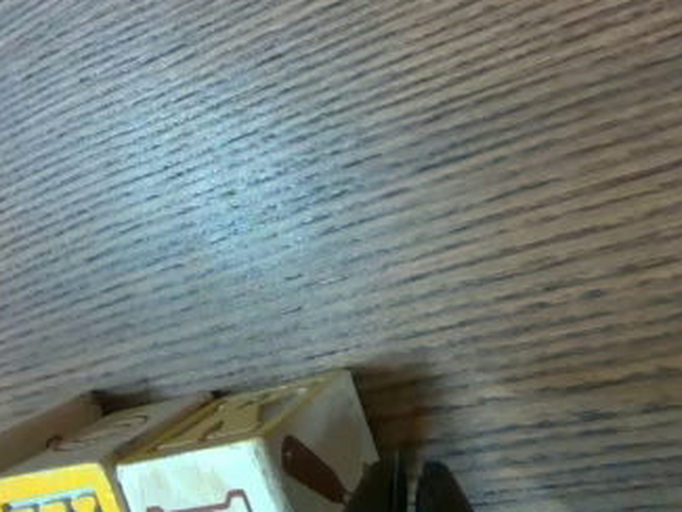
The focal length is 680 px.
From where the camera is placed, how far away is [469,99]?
0.104m

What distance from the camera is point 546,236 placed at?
4.03 inches

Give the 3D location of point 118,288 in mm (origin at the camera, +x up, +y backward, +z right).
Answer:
(-6, -142, -44)

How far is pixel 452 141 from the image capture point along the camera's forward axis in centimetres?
10.6

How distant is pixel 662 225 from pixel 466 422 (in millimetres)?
46

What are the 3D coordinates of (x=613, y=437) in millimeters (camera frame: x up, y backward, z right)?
(-29, -104, 43)

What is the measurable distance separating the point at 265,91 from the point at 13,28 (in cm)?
5.9

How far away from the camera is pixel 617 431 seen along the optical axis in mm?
103

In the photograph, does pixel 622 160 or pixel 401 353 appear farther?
pixel 401 353

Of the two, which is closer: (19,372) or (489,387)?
(489,387)

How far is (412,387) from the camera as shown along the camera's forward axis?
0.385 ft

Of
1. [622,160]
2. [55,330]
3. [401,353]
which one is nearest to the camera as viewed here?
[622,160]

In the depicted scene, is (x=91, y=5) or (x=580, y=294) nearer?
(x=580, y=294)

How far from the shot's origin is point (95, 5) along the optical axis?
5.17 inches

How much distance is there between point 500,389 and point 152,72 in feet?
0.277

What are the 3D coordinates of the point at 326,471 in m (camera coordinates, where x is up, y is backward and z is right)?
(-0.033, -0.106, -0.002)

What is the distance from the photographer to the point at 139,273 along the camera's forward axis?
5.47 inches

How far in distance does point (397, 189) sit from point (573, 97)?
32 millimetres

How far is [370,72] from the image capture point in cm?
11.0

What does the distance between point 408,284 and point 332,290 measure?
0.014m

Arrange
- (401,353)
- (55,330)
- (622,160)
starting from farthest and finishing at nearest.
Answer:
1. (55,330)
2. (401,353)
3. (622,160)

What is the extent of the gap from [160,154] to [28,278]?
0.046 meters

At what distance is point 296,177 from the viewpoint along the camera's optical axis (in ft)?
0.392
